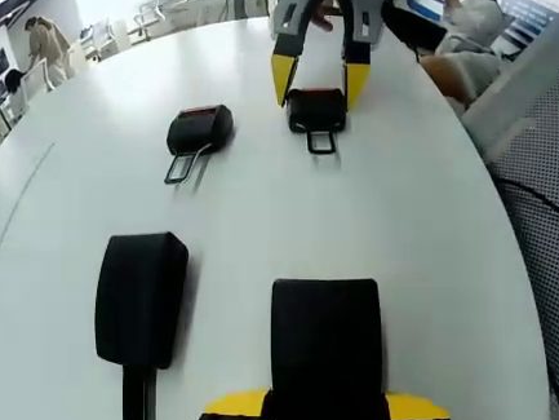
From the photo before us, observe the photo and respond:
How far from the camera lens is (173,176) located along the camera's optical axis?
0.211 m

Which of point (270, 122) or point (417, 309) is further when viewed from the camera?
point (270, 122)

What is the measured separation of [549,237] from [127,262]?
302mm

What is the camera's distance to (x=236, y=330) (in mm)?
137

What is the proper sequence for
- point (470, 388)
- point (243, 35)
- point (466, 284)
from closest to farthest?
point (470, 388), point (466, 284), point (243, 35)

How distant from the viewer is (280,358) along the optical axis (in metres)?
0.100

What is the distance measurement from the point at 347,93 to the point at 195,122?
133mm

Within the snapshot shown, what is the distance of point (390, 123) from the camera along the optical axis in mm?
240

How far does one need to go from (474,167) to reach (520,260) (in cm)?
9.7

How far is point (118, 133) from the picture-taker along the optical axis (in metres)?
0.274

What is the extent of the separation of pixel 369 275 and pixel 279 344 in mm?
73

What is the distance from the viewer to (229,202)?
0.624ft

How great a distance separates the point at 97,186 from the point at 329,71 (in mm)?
291

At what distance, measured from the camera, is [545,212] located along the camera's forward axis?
149 millimetres

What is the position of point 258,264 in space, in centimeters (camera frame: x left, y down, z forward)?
(1.2, 3.2, 16.0)

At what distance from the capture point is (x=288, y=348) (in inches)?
4.04

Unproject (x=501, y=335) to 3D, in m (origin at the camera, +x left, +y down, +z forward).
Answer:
(-0.138, 0.073, 0.116)

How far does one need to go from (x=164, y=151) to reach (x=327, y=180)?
5.91 inches

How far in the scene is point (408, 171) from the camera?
200mm

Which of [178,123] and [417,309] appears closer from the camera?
[417,309]

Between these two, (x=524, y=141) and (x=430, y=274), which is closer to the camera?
(x=430, y=274)

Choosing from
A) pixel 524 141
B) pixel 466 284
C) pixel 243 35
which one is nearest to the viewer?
pixel 466 284

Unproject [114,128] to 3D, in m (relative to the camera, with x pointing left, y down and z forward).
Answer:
(0.204, -0.108, 0.285)
